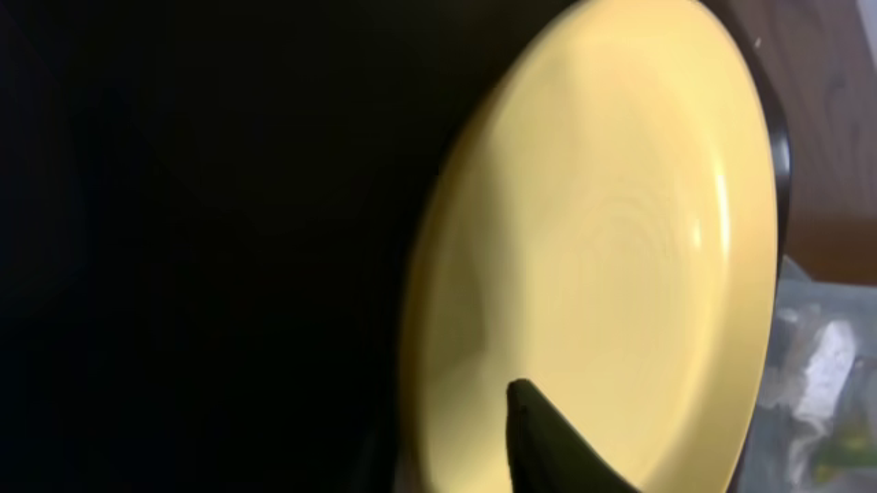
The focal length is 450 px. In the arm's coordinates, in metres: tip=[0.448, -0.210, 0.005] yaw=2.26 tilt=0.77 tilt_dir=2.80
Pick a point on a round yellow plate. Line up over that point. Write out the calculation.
Round yellow plate: pixel (595, 260)
Where the gripper would land: (420, 395)
Gap right in the picture ~ 0.073 m
Gap up in the picture ~ 0.025 m
Picture right, in the arm's axes = (cos(yaw), sin(yaw)) = (cos(2.26), sin(2.26)) = (-0.636, 0.772)
Picture up, in the arm's axes = (-sin(yaw), cos(yaw)) = (-0.772, -0.636)
Move = gap right * picture right + gap up * picture up = 0.073 * (-0.636, 0.772) + 0.025 * (-0.772, -0.636) = (-0.066, 0.040) m
New position = tip + move = (0.448, -0.210) + (-0.066, 0.040) = (0.382, -0.170) m
Distance to move = sqrt((-0.066)**2 + 0.040**2) = 0.077 m
Lined up to begin with (within 0.02 m)? 0.077 >= 0.02, so no
